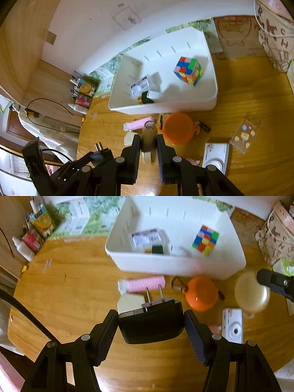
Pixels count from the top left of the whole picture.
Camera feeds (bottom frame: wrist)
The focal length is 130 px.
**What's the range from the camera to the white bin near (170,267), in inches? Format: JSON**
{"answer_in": 10.3}

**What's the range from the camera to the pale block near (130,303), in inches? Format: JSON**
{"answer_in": 9.9}

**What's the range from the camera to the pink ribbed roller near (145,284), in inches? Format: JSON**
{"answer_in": 10.7}

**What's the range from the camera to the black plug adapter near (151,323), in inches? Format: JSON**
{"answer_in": 4.0}

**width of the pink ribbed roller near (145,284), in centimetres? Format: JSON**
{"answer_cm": 2.9}

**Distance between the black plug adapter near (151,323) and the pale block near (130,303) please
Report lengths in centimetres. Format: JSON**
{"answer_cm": 15.6}

